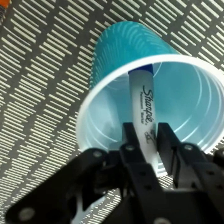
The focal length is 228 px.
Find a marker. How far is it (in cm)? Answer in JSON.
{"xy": [142, 96], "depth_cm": 17.3}
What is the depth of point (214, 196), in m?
0.082
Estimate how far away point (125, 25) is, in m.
0.203
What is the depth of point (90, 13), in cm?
20.9
